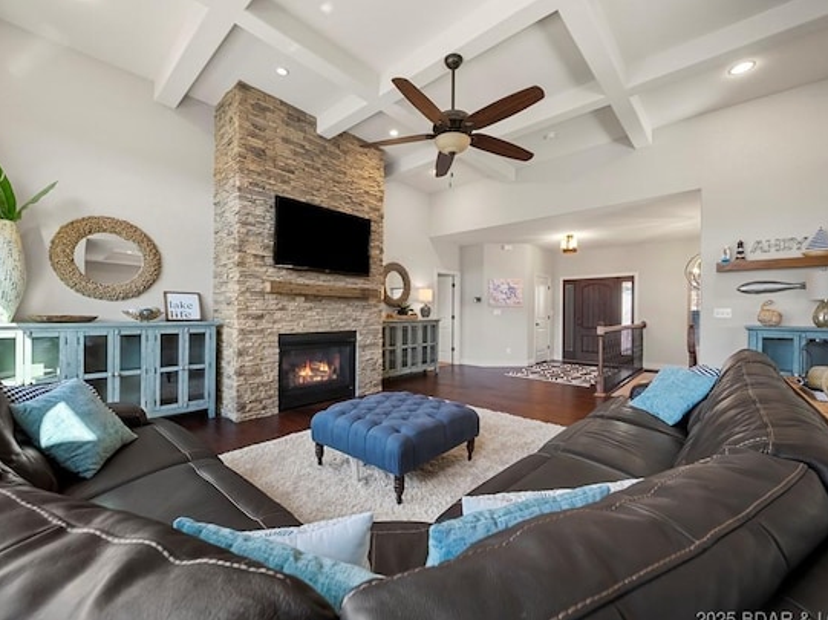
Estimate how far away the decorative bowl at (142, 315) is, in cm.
344.1
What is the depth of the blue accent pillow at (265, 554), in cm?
54.6
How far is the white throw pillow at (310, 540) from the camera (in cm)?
67.1
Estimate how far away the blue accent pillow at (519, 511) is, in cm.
67.5
